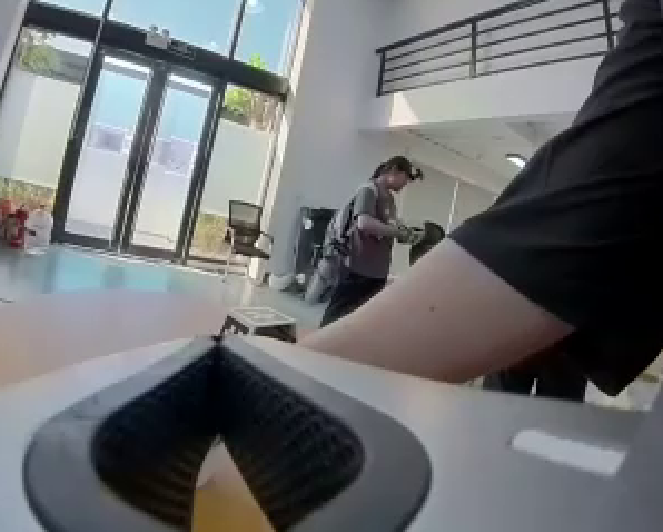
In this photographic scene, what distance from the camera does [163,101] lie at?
305.2 cm

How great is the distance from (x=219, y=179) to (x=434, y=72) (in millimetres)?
2964

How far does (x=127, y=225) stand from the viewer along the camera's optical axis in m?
3.227

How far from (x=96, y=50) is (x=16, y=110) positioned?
1.114 m

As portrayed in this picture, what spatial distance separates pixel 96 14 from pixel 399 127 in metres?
3.902

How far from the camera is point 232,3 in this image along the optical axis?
3158mm

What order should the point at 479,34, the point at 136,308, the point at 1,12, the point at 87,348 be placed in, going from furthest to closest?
1. the point at 479,34
2. the point at 1,12
3. the point at 136,308
4. the point at 87,348

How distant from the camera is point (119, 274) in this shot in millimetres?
2707

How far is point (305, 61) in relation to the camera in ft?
12.209

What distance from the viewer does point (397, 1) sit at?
13.046 ft

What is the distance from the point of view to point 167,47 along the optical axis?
2848 mm

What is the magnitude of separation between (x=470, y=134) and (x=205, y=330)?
430.3 cm

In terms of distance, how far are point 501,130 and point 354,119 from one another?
1.836 metres

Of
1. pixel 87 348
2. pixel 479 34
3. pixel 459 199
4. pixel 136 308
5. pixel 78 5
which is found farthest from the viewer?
pixel 459 199

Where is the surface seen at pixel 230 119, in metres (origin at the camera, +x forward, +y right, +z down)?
(3.597, -1.144, -1.739)

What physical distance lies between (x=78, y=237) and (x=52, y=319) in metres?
3.205

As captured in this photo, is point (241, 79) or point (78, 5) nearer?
point (78, 5)

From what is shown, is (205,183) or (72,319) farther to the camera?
(205,183)

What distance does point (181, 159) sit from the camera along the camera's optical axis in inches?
133.37

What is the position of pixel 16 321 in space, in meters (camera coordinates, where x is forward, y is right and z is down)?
(0.473, -0.579, 0.152)

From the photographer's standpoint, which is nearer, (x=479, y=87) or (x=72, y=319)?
(x=72, y=319)

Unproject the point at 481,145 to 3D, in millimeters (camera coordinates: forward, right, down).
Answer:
(4562, 2149, -1529)

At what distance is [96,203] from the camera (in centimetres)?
295.9
